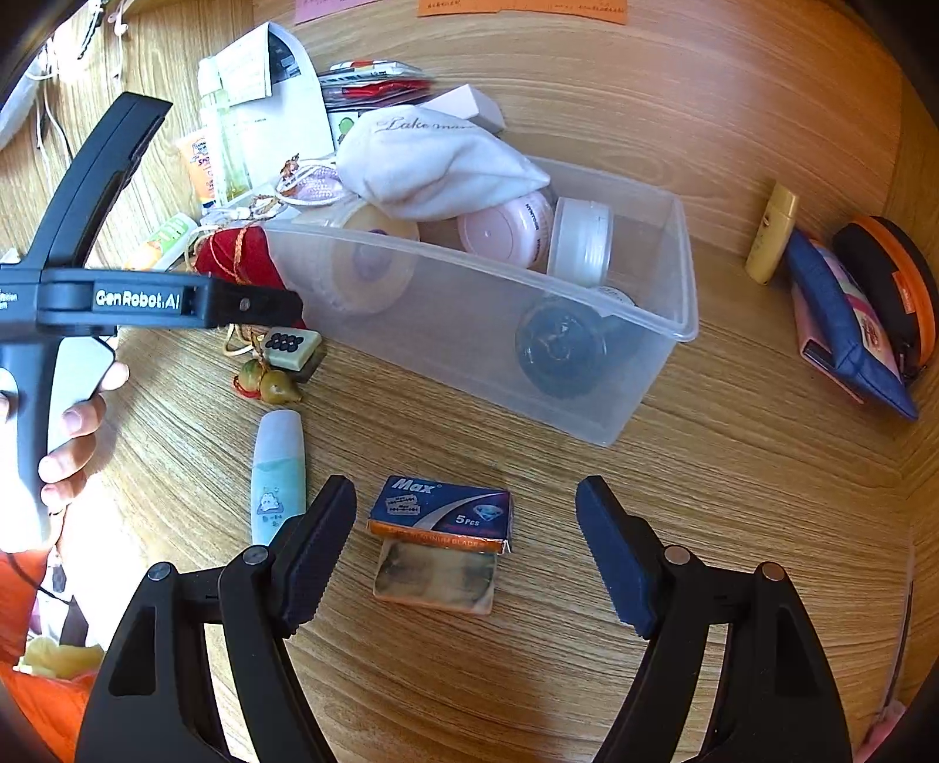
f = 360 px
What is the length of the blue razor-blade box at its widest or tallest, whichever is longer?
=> 1.9 in.
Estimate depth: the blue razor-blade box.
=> 4.7 in.
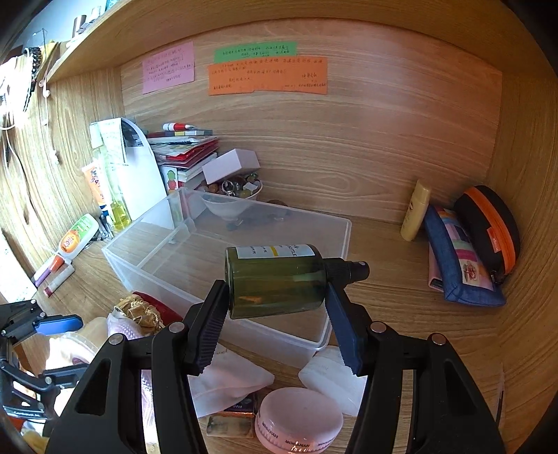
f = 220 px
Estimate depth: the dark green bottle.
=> 4.0 in.
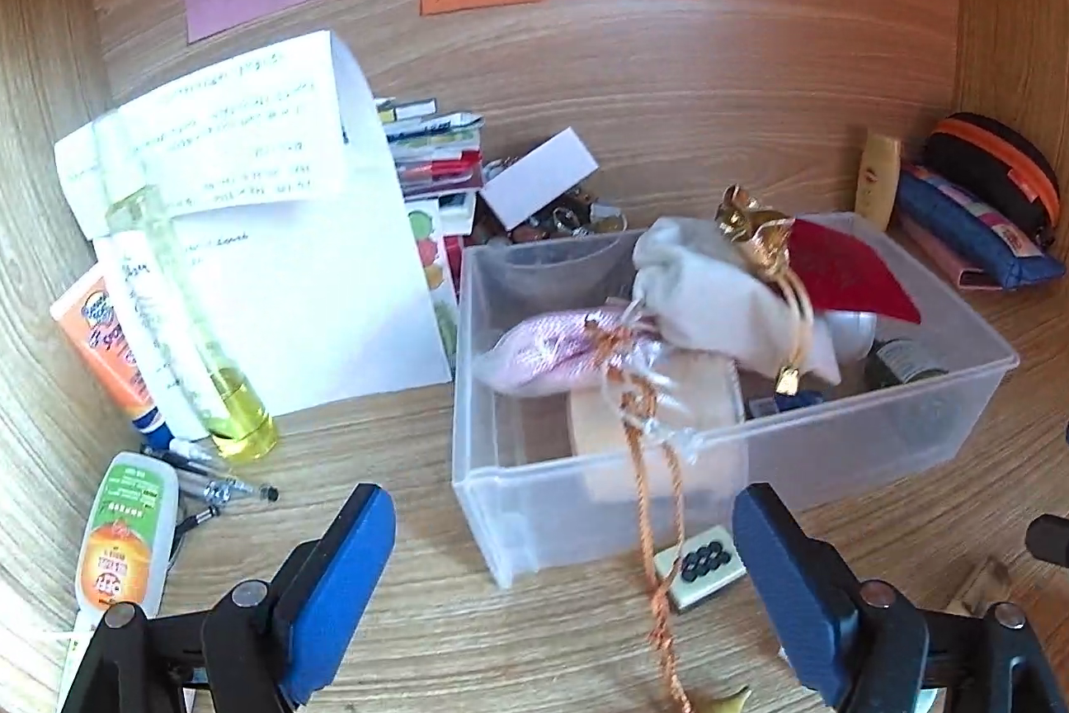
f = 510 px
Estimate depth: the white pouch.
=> 7.2 in.
